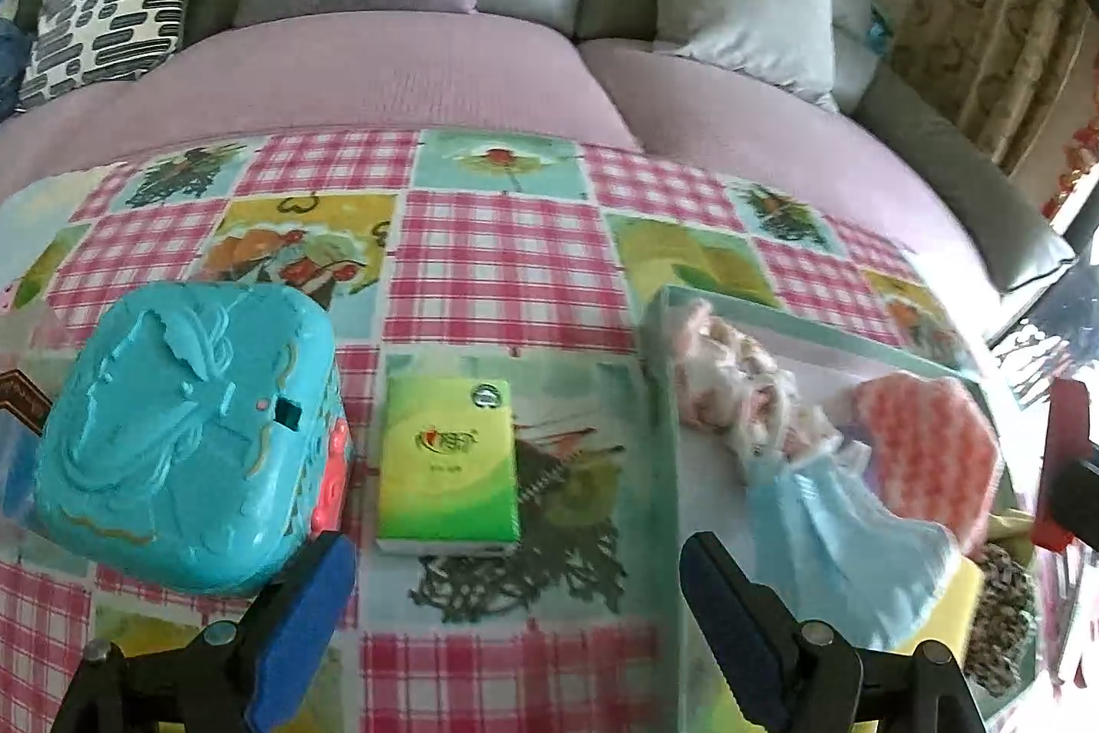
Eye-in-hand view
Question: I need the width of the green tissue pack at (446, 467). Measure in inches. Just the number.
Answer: 1.8

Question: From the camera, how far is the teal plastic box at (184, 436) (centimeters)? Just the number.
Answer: 8.2

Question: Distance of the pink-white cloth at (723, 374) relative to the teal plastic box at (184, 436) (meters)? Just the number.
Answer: 0.189

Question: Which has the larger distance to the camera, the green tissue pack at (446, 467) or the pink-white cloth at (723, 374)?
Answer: pink-white cloth

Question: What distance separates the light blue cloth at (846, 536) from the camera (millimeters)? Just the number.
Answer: 132

